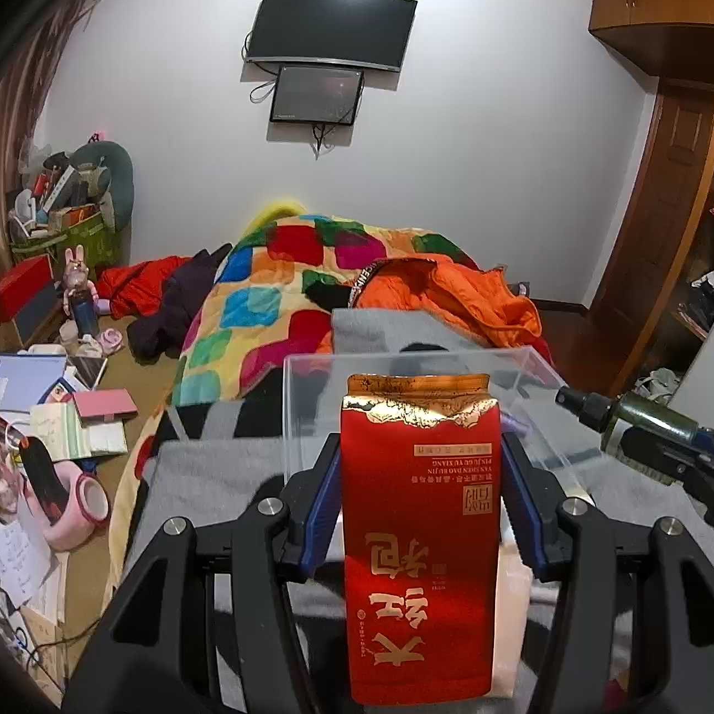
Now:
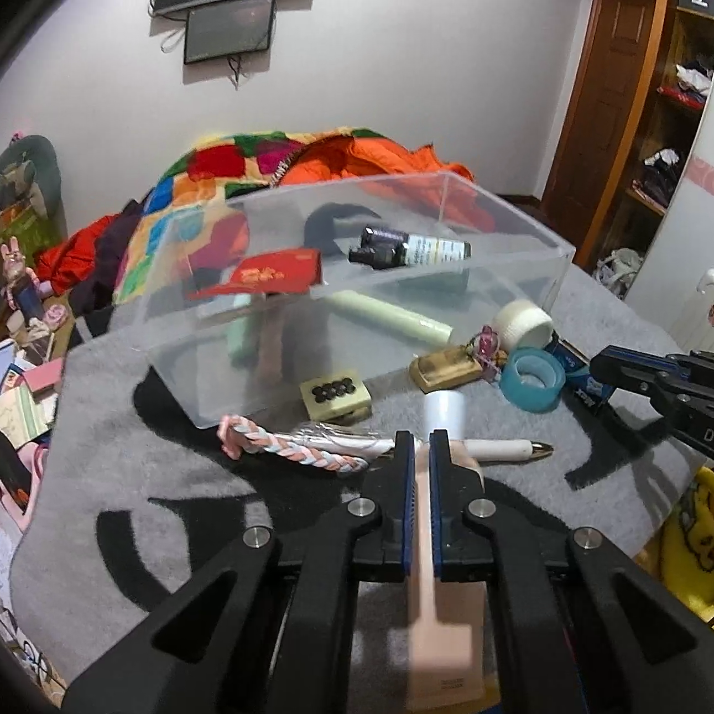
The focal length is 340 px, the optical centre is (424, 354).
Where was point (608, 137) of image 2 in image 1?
[659, 251]
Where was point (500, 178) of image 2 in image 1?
[553, 283]
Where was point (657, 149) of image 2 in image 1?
[704, 271]
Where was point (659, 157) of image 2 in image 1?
[705, 279]
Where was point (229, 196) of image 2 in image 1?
[307, 287]
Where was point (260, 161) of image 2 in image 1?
[338, 252]
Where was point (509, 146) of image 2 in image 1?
[564, 253]
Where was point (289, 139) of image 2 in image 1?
[367, 234]
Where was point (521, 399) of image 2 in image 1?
hidden
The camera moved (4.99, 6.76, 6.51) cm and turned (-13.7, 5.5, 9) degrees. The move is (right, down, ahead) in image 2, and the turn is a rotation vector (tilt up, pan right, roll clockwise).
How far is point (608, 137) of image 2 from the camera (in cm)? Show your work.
Match in image 1: (659, 251)
Lens distortion: too large to triangulate
Depth ≈ 156.1 cm
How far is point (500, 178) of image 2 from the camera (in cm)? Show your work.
Match in image 1: (553, 283)
Lens distortion: too large to triangulate
Depth ≈ 213.6 cm
